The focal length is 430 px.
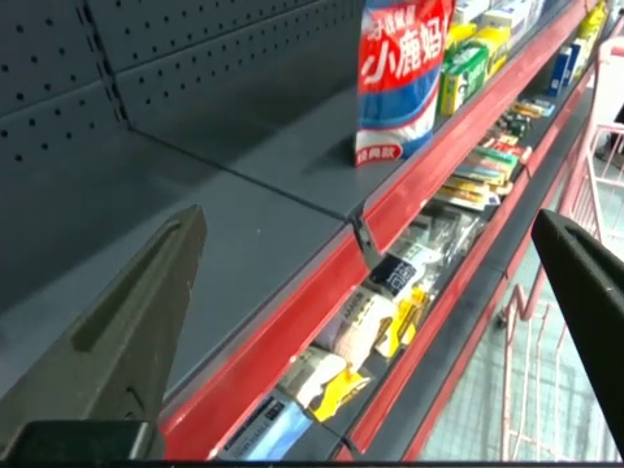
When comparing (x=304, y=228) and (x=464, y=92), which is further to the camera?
(x=464, y=92)

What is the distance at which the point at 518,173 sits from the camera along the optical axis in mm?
1045

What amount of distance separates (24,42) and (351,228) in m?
0.344

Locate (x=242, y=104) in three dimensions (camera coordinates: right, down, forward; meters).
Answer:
(-0.079, -0.150, 0.512)

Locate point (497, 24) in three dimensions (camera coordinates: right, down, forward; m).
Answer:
(0.243, -0.274, 0.550)

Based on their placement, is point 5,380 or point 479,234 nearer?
point 5,380

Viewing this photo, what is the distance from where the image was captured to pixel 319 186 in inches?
14.48

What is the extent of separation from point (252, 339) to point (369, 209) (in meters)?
0.140

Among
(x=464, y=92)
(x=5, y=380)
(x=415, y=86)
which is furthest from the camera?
(x=464, y=92)

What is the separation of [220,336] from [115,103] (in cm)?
34.0

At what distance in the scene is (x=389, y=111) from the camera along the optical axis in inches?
13.75

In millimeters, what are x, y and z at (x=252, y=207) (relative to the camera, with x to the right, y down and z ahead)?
(-47, -21, 357)

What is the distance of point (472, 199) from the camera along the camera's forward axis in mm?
936

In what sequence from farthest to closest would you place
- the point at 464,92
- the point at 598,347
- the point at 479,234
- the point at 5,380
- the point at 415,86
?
the point at 479,234 → the point at 464,92 → the point at 415,86 → the point at 5,380 → the point at 598,347

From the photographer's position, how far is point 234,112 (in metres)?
0.497

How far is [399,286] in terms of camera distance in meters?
0.683

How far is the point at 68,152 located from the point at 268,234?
0.270m

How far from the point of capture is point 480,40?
1.617 feet

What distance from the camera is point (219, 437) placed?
0.830 ft

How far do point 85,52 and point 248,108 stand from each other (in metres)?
0.167

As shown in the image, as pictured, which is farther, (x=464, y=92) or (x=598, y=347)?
(x=464, y=92)

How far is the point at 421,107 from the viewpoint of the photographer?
1.205 feet

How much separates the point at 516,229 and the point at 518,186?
0.462 metres
